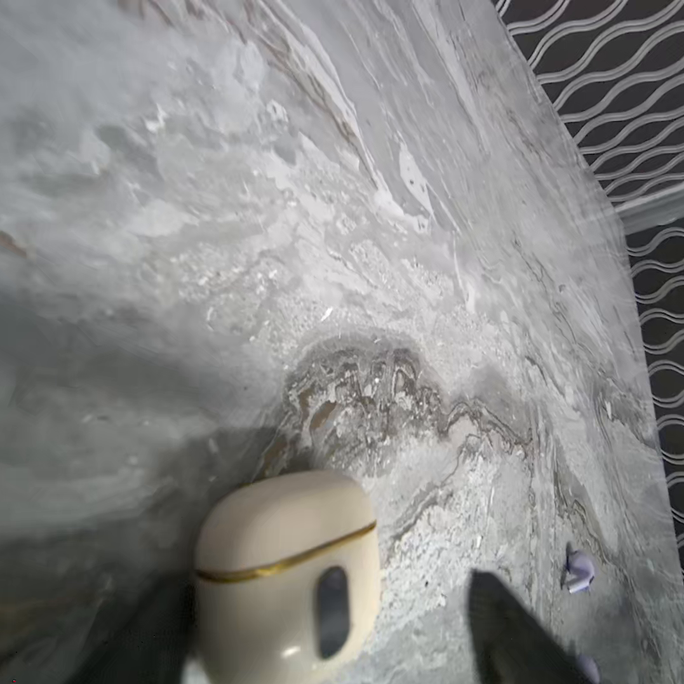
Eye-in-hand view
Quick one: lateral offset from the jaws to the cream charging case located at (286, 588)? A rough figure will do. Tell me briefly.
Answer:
Around 1 centimeter to the left.
